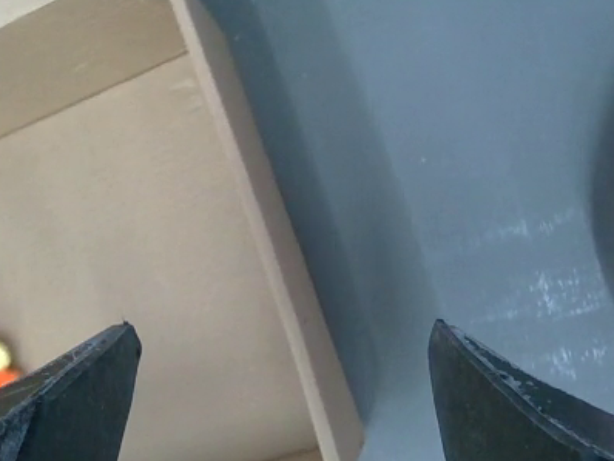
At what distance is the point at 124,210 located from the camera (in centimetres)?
26.9

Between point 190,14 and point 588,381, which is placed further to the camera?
point 588,381

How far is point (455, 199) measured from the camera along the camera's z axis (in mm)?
245

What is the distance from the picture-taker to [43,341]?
27.3 centimetres

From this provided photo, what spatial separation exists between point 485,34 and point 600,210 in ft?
0.273

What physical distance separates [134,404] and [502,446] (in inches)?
8.00

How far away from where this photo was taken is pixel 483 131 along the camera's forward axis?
245 millimetres

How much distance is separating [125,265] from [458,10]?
7.01 inches

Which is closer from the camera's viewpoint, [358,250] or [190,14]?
[190,14]

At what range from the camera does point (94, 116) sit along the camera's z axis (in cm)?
27.4

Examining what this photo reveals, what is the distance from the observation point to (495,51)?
0.805 feet

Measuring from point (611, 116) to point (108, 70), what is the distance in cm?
20.6

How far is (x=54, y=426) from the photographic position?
94 mm

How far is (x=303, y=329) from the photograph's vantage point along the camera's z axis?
19.6 centimetres

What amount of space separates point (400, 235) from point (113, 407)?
0.491ft

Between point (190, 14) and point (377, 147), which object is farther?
point (377, 147)

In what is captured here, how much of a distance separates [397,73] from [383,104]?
0.014 metres

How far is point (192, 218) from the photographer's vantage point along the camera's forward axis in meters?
0.264

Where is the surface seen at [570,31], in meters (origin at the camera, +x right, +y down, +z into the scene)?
(0.103, -0.078, 0.241)

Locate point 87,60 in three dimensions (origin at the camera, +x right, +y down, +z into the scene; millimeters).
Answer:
(-91, -70, 251)

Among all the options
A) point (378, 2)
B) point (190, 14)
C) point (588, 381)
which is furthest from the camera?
point (378, 2)

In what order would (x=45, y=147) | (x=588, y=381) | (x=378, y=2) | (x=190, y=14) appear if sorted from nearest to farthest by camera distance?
(x=190, y=14) < (x=588, y=381) < (x=378, y=2) < (x=45, y=147)

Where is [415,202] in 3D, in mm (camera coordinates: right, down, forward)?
(44, -11, 248)
